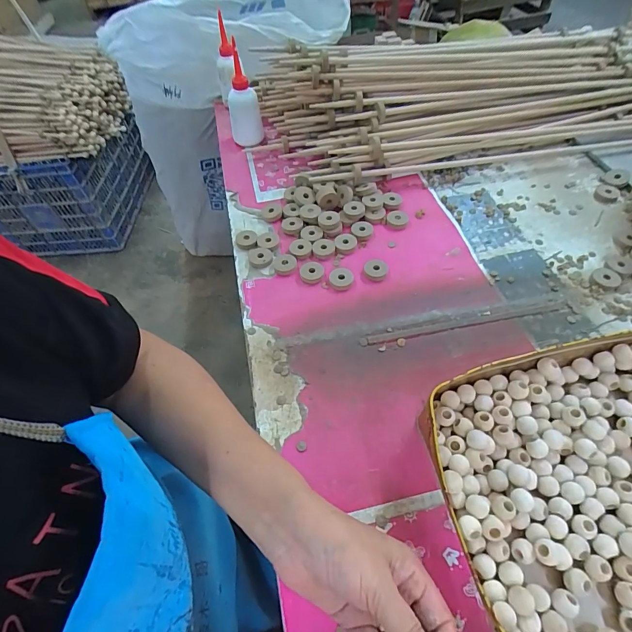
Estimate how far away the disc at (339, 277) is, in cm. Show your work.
Endpoints: (328, 279), (353, 279)
Actual span: about 3.7 cm
Span in the image = 353 - 328 = 25 px
Focal length: about 380 px
Distance from the camera = focal length * actual span / span in the image = 380 * 3.7 / 25 = 56.2 cm
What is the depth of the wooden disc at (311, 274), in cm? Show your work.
Endpoints: (299, 272), (324, 272)
Actual span: about 3.7 cm
Span in the image = 324 - 299 = 25 px
Distance from the camera = focal length * actual span / span in the image = 380 * 3.7 / 25 = 56.2 cm
